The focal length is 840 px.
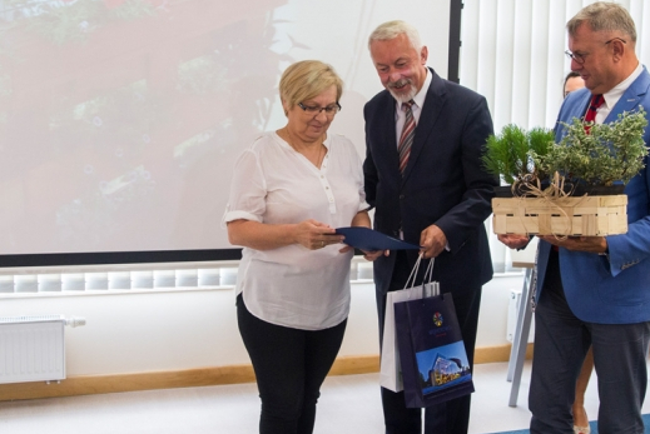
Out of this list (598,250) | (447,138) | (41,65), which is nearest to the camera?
(598,250)

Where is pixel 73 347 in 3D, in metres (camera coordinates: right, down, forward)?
(-1.26, 0.65, 4.26)

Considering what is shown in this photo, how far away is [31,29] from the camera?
379 cm

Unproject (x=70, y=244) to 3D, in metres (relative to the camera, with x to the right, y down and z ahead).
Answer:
(-1.20, 0.13, 3.97)

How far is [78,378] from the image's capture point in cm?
426

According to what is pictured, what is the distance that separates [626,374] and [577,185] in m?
0.60

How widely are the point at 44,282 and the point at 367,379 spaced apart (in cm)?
177

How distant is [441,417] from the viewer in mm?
2888

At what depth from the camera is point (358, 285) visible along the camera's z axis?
4.73 metres

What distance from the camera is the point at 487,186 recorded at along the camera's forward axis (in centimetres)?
280

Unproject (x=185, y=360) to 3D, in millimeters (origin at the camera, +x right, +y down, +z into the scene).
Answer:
(-724, 747, 4424)

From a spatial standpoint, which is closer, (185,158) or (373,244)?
(373,244)

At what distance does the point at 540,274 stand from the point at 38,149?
239 cm

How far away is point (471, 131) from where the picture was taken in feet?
9.08

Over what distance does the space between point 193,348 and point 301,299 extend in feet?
6.38

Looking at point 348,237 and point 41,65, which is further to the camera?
point 41,65

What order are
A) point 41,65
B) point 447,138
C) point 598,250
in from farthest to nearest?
point 41,65 → point 447,138 → point 598,250

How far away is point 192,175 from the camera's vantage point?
4102 mm

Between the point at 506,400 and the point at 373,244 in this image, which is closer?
the point at 373,244

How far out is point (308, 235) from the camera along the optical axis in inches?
98.1

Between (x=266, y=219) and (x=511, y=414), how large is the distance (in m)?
2.06

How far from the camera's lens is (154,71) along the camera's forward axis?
156 inches

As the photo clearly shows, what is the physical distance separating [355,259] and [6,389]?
6.25 ft
